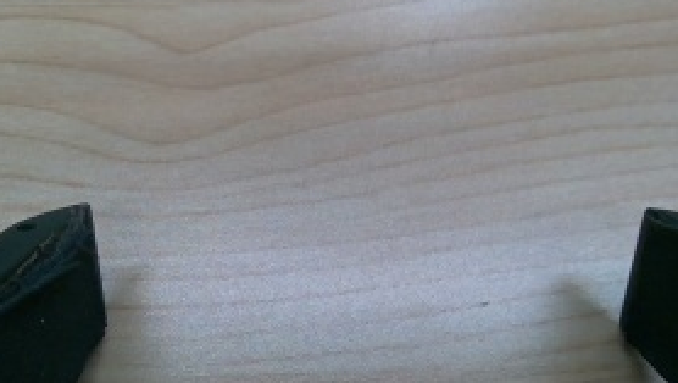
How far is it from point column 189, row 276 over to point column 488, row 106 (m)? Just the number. 0.073
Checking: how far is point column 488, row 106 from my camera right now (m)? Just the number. 0.119
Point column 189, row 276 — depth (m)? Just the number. 0.097
